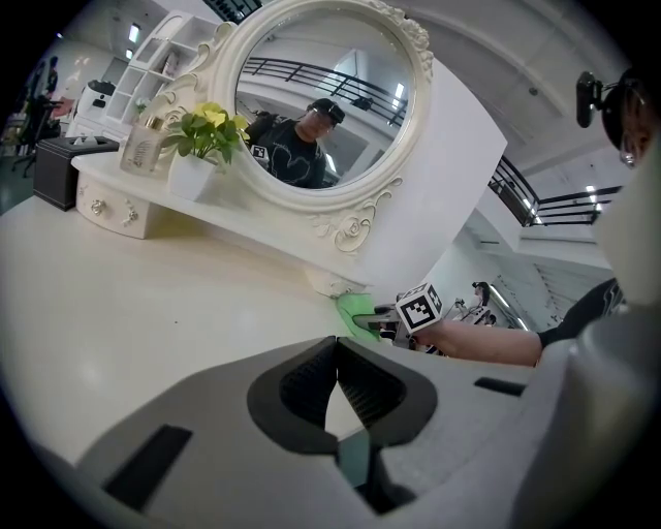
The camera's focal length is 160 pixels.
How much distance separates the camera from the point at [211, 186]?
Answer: 10.2 inches
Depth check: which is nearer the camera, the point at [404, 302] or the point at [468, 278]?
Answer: the point at [404, 302]
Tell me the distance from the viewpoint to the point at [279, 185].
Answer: 12.3 inches
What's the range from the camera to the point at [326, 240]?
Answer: 18.1 inches
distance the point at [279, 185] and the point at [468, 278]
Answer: 170.6 inches
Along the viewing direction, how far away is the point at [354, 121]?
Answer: 94.2 inches
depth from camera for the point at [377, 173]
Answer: 16.2 inches
